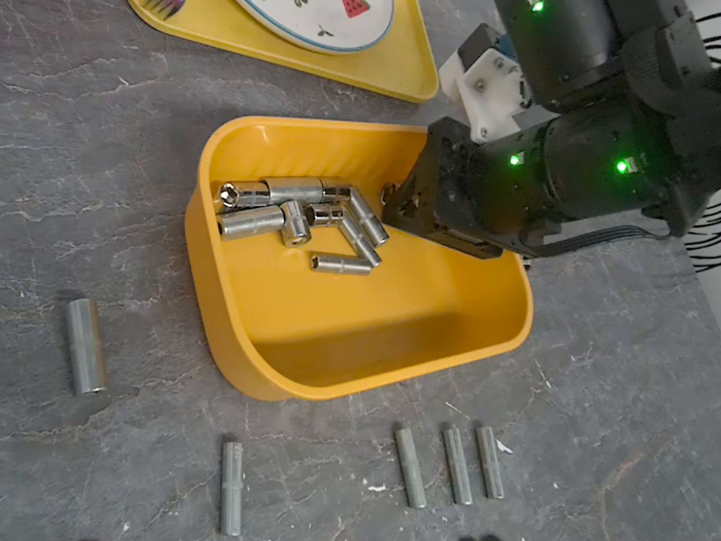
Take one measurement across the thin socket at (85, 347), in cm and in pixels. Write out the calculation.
True span ≈ 4.7 cm
Opposite edges: (78, 298), (92, 391)
Span in the image = sqrt((92 - 78)^2 + (391 - 298)^2) = 94 px
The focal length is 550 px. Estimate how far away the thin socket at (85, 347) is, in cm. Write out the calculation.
Depth = focal length * true span / span in the image = 550 * 4.7 / 94 = 27.5 cm
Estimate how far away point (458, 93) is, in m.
0.390
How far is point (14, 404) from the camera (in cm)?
27.9
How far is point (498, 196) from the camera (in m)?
0.320
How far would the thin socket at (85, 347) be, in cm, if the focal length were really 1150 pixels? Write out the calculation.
Depth = focal length * true span / span in the image = 1150 * 4.7 / 94 = 57.5 cm
